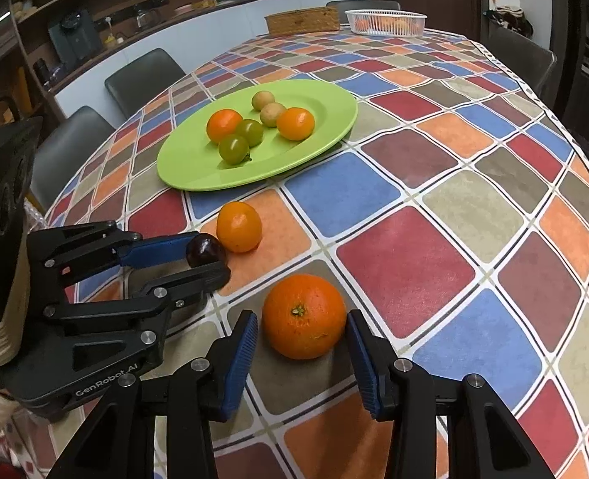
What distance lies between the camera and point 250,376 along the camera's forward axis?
0.12 m

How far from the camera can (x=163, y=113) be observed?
41.1cm

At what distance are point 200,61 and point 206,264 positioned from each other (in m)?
1.53

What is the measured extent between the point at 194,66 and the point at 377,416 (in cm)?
158.5

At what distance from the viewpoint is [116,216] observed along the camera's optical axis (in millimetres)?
235

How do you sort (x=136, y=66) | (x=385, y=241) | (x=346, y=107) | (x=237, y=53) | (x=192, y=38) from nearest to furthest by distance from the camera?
(x=385, y=241) < (x=346, y=107) < (x=237, y=53) < (x=136, y=66) < (x=192, y=38)

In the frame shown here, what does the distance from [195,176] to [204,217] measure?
0.04m

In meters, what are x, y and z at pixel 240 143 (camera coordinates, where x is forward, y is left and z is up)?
(0.206, 0.047, 0.082)

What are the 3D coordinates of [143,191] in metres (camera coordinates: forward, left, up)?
(0.247, 0.168, 0.055)

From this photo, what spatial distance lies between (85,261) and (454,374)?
0.700 ft

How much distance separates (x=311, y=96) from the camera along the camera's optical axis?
26.8cm

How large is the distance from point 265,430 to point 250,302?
7.4 centimetres

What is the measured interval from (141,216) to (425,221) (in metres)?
0.25

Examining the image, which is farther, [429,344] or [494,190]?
[494,190]

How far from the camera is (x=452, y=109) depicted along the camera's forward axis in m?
0.23

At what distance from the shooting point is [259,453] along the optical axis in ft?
0.31

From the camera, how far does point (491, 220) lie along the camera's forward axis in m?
0.14

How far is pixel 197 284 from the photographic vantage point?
5.20 inches

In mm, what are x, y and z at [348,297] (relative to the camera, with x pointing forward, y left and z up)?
(136, -30, -32)

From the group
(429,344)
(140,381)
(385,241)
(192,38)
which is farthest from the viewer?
(192,38)

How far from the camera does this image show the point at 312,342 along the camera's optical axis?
0.10m

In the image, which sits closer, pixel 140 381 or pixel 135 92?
pixel 140 381

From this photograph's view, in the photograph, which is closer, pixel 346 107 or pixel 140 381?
pixel 140 381
